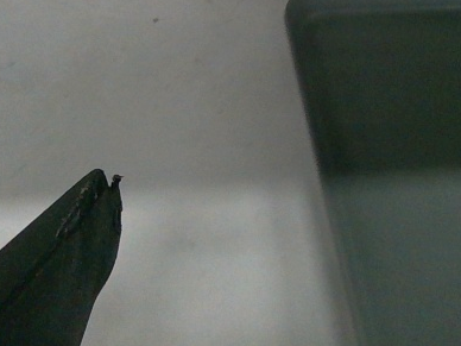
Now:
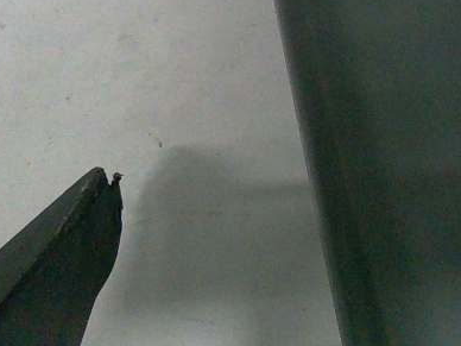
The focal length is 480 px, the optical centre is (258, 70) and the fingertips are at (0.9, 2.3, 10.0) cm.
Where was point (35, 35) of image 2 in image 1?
[141, 55]
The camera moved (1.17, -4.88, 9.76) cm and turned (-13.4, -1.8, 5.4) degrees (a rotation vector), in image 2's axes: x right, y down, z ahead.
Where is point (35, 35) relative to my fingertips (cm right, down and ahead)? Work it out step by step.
Match in image 1: (141, 55)
Lens distortion: small
With the camera's turn undone = (141, 55) rotated by (13.4, 1.8, -5.4) degrees = (147, -49)
Disparity in x = 147 - 35 = 112 px
Pixels from centre = 147 - 258 = -111 px
Depth = (focal length * move right - pixels from centre * move ahead) / disparity = (480 * 1.17 - (-111) * 9.76) / 112 = (561.6 - (-1083.36)) / 112 = 1644.96 / 112 = 14.7 cm
Right of the camera = (x - centre x) * depth / focal length = (35 - 258) * 14.7 / 480 = -6.8 cm
Down from the camera = (y - centre y) * depth / focal length = (35 - 70) * 14.7 / 480 = -1.1 cm
From the fingertips = (right, down, depth) - fingertips = (-6.8, -1.1, 14.7) - (0.9, 2.3, 10.0) = (-7.7, -3.4, 4.7) cm
Would closing now pinch that exact spot? no
